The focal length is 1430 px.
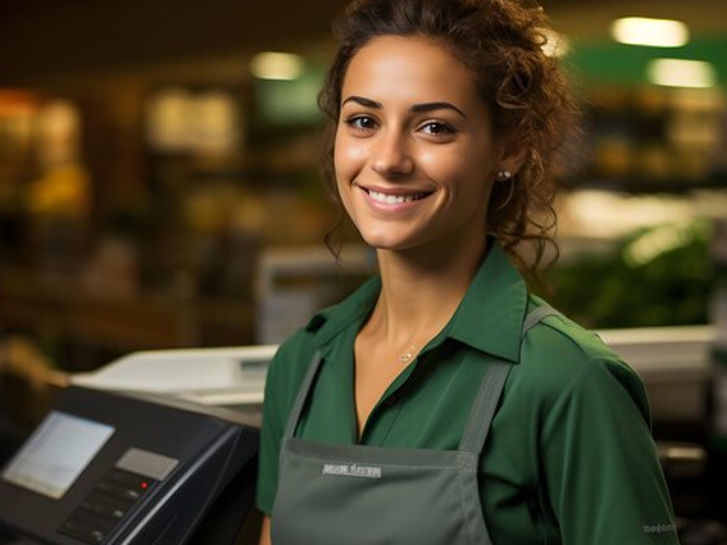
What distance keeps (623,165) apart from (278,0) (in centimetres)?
378

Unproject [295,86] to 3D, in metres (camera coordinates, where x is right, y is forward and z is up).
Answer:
(-0.57, 11.96, 1.56)

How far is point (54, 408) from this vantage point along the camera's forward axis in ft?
6.99

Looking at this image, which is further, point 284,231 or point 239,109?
point 239,109

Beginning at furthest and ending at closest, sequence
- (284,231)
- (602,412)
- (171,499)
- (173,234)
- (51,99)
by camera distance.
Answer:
(51,99) → (173,234) → (284,231) → (171,499) → (602,412)

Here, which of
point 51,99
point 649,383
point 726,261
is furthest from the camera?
point 51,99

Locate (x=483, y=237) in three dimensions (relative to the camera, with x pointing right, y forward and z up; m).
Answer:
(0.14, 1.69, 0.04)

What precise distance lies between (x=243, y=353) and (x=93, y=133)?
10.7 m

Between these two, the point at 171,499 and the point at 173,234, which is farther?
the point at 173,234

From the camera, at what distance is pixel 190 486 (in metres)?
1.79

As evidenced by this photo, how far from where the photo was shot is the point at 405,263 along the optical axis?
1.67 metres

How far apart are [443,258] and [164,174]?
11.2 m

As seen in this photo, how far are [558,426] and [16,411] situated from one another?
13.6 feet

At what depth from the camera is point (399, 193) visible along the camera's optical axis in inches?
61.9

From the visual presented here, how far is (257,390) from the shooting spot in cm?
230

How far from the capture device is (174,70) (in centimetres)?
1017

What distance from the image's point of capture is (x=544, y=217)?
1.84m

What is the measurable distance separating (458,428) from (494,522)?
4.2 inches

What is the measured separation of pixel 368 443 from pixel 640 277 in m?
4.28

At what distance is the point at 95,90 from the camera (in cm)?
1255

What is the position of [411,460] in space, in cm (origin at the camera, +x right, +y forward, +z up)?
(5, 154, -20)

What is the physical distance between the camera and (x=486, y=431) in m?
1.50

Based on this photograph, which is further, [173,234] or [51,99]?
[51,99]
